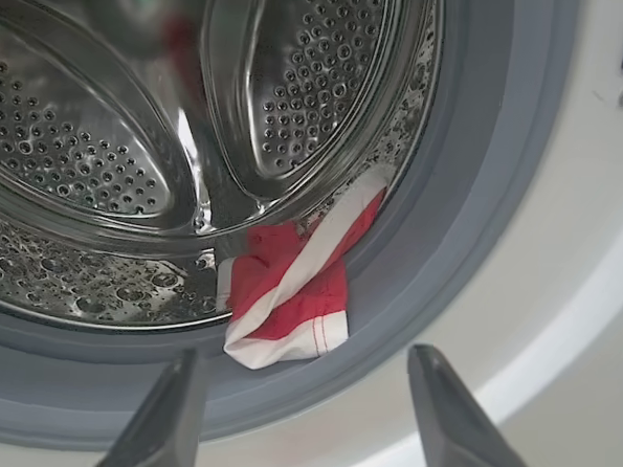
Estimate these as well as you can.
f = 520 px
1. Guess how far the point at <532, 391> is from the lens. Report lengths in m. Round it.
0.26 m or so.
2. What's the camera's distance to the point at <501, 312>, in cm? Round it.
Maybe 24 cm.
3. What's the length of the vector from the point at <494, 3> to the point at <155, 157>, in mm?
Best guess: 357 mm.
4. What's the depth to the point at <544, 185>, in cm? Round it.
It's 21 cm away.
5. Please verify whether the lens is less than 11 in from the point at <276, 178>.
No
